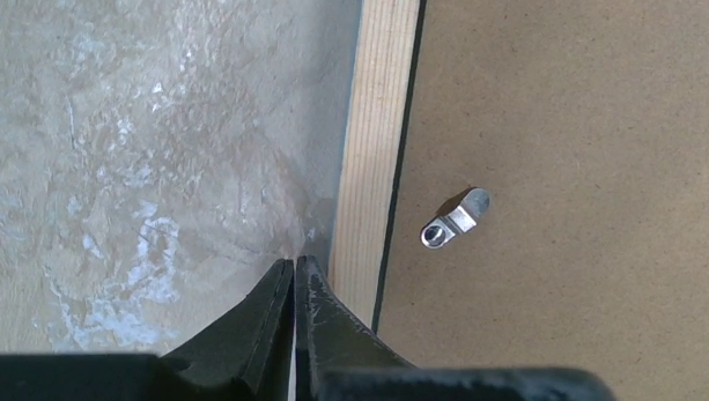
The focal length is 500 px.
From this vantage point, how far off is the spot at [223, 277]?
16.3 cm

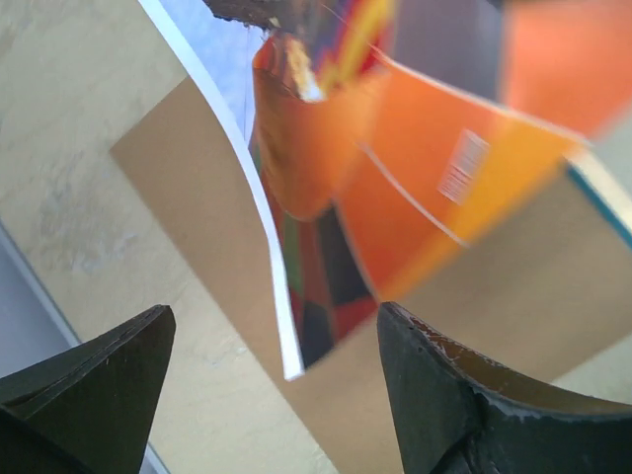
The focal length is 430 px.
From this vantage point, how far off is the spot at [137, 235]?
41.0 cm

